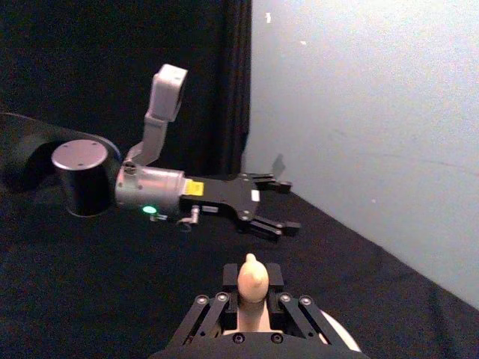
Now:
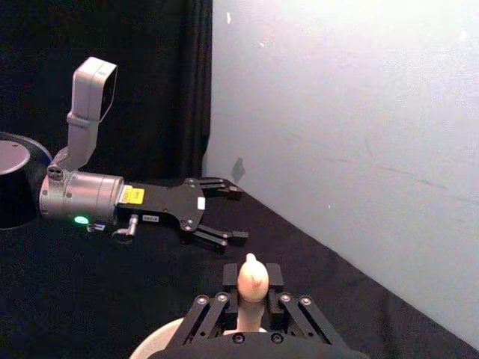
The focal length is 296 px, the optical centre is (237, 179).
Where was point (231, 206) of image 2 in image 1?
[273, 201]
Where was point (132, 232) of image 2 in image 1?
[195, 221]
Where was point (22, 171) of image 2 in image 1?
[101, 166]
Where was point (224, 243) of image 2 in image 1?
[278, 232]
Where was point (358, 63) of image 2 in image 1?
[405, 58]
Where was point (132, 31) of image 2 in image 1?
[176, 34]
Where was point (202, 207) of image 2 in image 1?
[256, 199]
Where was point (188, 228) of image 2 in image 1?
[245, 218]
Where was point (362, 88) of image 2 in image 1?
[409, 83]
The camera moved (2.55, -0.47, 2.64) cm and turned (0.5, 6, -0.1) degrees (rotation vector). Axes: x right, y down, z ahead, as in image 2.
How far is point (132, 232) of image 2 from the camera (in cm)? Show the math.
Match in image 1: (195, 221)
Lens distortion: small
Without the rotation = (195, 221) rotated by (-0.5, -6, 0.1) degrees = (163, 224)
Shift in x = 163 - 132 = 31 px
Pixels from centre = 163 - 237 = -74 px
Depth = (focal length * move right - pixels from centre * move ahead) / shift = (296 * 2.55 - (-74) * 2.64) / 31 = (754.8 - (-195.36)) / 31 = 950.16 / 31 = 30.7 cm
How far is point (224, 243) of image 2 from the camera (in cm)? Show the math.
Match in image 1: (278, 232)
Lens distortion: small
Without the rotation = (278, 232) rotated by (-0.5, -6, 0.1) degrees = (247, 234)
Shift in x = 247 - 224 = 23 px
Pixels from centre = 247 - 237 = 10 px
Depth = (focal length * move right - pixels from centre * move ahead) / shift = (296 * 2.55 - 10 * 2.64) / 23 = (754.8 - 26.4) / 23 = 728.4 / 23 = 31.7 cm
